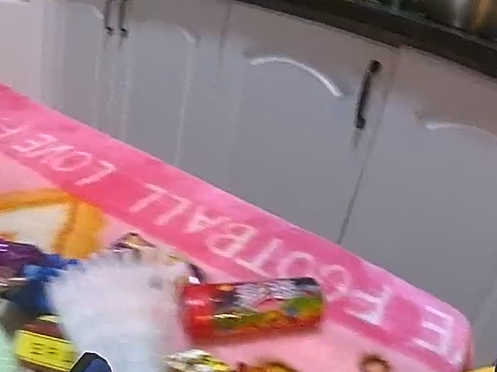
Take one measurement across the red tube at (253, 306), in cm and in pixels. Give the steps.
Physical span ≈ 3.5 cm
Edge pixels: (252, 281), (255, 337)
Span in the image = √((255 − 252)² + (337 − 281)²) = 56 px
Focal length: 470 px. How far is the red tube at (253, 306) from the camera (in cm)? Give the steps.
Distance = focal length × physical span ÷ span in the image = 470 × 3.5 ÷ 56 = 29.4 cm
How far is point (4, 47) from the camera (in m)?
1.223
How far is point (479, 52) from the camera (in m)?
0.656
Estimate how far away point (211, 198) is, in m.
0.431
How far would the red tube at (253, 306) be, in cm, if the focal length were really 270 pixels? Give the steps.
Distance = focal length × physical span ÷ span in the image = 270 × 3.5 ÷ 56 = 16.9 cm
